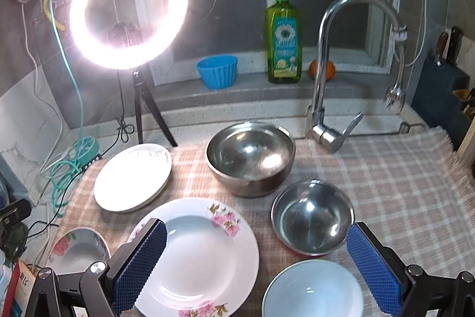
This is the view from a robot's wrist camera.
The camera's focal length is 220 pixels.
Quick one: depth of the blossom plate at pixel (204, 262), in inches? 11.0
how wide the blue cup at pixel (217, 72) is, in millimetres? 101
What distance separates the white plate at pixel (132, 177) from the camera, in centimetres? 41.6
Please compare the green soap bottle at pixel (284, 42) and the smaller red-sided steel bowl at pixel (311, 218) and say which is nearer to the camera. smaller red-sided steel bowl
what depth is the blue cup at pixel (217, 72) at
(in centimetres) 51.4
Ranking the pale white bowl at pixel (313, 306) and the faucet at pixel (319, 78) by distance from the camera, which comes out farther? faucet
